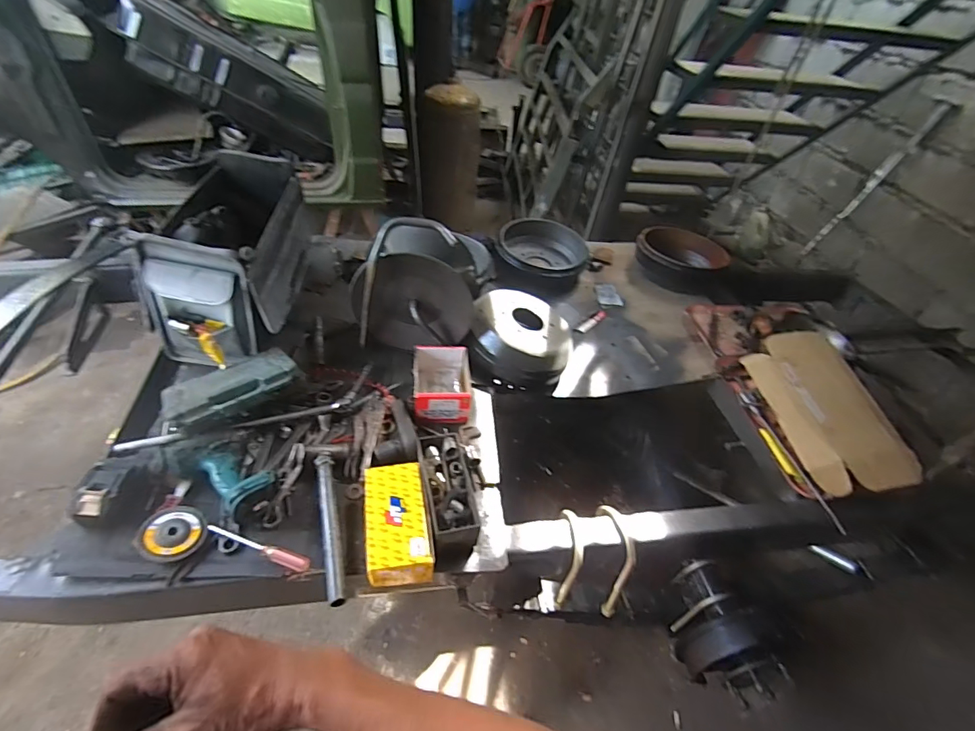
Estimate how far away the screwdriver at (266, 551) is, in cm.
76.0
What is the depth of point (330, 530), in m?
0.802
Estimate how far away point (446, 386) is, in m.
1.030
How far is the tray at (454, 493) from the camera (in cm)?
85.8
